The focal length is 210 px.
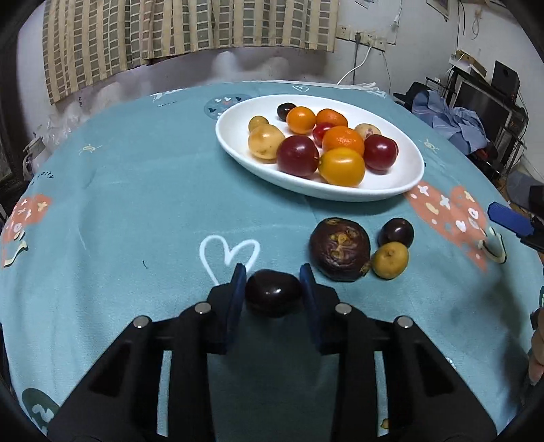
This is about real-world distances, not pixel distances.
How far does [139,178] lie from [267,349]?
204 mm

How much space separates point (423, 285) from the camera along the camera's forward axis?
0.125 metres

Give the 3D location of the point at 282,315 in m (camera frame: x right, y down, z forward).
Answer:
(0.006, 0.055, 0.107)

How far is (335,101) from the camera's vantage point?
12.03 inches

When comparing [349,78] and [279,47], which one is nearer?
[279,47]

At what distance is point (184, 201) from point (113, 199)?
0.086 m

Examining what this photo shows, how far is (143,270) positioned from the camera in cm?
12.5

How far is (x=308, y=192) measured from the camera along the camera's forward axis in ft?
0.525

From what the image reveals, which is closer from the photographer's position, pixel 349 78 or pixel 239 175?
pixel 239 175

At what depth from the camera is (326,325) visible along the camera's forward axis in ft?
0.233

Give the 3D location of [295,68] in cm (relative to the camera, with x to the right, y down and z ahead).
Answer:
(11.8, -73.4, 84.9)

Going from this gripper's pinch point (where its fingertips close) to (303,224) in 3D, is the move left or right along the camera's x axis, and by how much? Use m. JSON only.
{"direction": "right", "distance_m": 0.025}

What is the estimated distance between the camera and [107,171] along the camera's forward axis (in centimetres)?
19.8

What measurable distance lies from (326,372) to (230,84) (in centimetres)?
56.3

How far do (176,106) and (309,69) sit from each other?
0.835m

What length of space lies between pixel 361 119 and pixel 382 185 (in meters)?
0.156

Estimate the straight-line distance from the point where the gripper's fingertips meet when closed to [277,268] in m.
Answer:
0.008

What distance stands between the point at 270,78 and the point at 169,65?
501 mm

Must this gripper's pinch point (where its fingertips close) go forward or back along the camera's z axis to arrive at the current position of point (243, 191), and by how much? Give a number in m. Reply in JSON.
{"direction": "forward", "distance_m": 0.055}

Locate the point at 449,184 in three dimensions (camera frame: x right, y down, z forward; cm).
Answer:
(25.4, -4.5, 21.6)

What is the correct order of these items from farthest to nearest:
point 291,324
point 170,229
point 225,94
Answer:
point 225,94 > point 170,229 > point 291,324

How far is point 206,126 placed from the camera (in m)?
0.273

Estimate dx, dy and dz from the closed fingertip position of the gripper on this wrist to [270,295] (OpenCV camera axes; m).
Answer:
(-0.001, 0.007, -0.026)

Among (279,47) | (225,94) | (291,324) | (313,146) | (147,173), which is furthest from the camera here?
(279,47)

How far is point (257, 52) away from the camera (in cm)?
75.6

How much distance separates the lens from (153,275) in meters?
0.124
